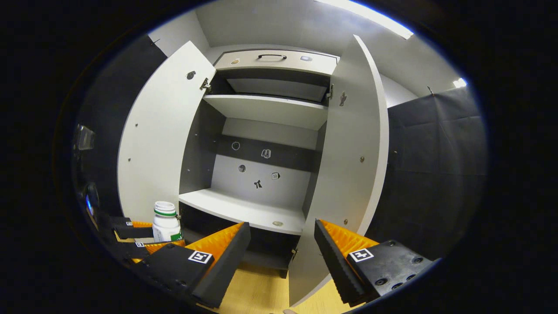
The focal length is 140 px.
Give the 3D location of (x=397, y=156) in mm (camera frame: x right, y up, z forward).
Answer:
(901, 33, 779)

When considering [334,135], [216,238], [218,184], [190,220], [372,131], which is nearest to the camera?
[216,238]

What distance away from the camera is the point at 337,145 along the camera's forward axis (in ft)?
0.927

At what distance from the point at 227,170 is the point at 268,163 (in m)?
0.221

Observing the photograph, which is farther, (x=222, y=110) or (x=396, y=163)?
(x=396, y=163)

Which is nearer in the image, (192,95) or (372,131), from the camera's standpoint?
(372,131)

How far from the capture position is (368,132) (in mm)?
158

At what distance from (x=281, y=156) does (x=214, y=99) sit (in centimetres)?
42.7

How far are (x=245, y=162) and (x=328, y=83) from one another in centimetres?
56.5

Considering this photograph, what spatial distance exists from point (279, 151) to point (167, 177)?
0.509 m

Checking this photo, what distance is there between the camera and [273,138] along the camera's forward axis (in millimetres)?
675

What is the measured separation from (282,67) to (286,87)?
0.155 m

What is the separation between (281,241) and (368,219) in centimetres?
65.9

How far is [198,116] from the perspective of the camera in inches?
18.11

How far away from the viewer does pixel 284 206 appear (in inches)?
25.49

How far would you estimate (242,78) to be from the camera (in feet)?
1.717

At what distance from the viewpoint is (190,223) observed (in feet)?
1.654

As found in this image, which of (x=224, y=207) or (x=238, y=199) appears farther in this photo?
(x=238, y=199)

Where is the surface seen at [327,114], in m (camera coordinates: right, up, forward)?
(0.169, 0.187, 0.450)

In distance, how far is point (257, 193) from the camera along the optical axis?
2.193 feet

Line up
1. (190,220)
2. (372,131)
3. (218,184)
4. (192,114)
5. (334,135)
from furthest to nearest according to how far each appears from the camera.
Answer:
(218,184) > (190,220) > (192,114) > (334,135) > (372,131)

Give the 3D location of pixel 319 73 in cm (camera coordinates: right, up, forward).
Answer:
(14.8, 36.4, 40.4)

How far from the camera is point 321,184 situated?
34.5cm
